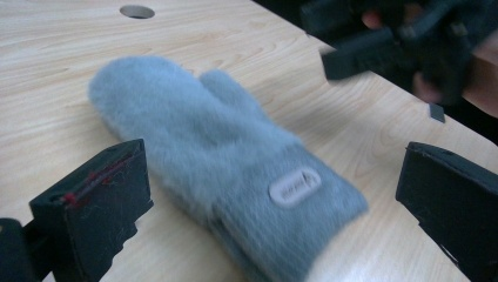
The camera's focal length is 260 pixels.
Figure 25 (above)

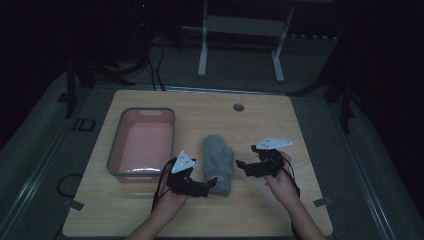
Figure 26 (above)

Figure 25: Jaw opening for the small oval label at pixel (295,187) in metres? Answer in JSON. {"result_m": 0.016}
